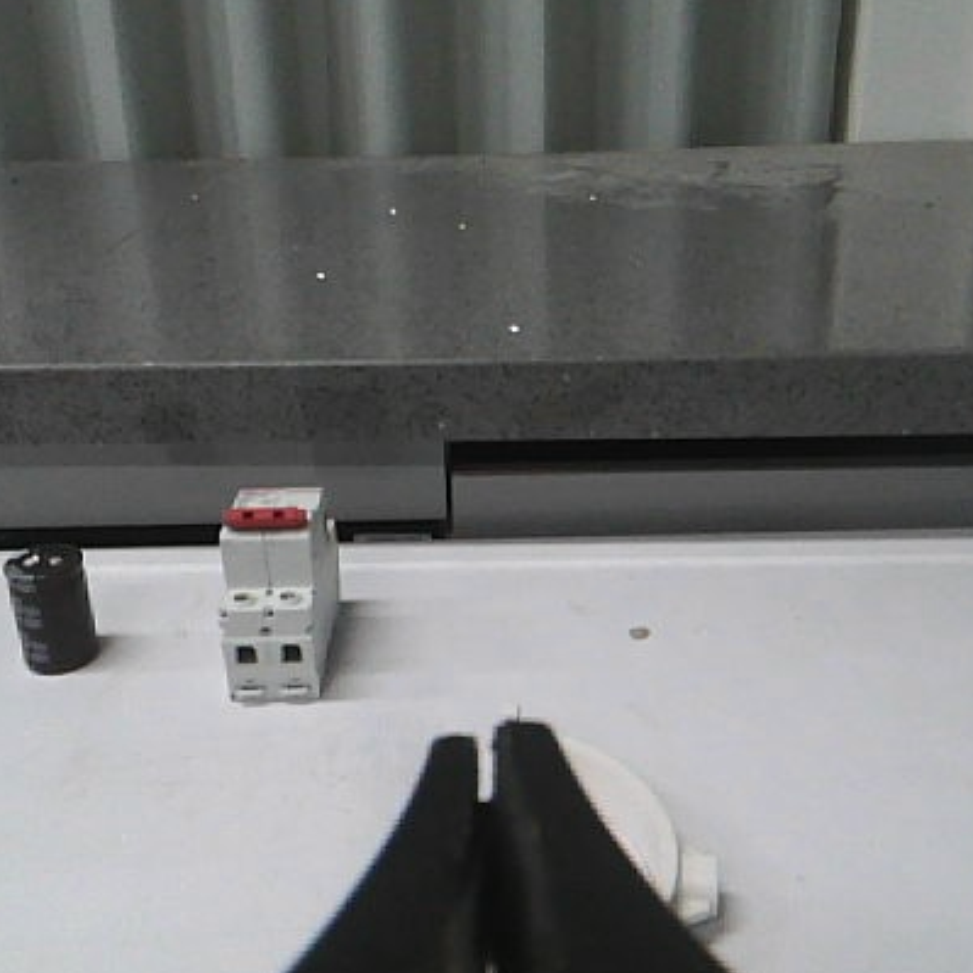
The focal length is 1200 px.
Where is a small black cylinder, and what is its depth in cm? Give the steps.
Location: (45, 576)
Opposite edges: (40, 548), (63, 672)
Size in pixels = sqrt((63 - 40)**2 + (672 - 548)**2) = 126 px
Physical size ~ 5.2 cm
Depth = focal length * physical size / size in pixels = 1200 * 5.2 / 126 = 49.5 cm
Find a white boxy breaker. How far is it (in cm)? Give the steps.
Location: (279, 535)
Opposite edges: (279, 488), (279, 698)
Size in pixels = 698 - 488 = 210 px
Physical size ~ 8.3 cm
Depth = focal length * physical size / size in pixels = 1200 * 8.3 / 210 = 47.4 cm
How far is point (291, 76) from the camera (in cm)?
103.3
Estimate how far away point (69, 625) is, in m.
0.49
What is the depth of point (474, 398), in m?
0.55
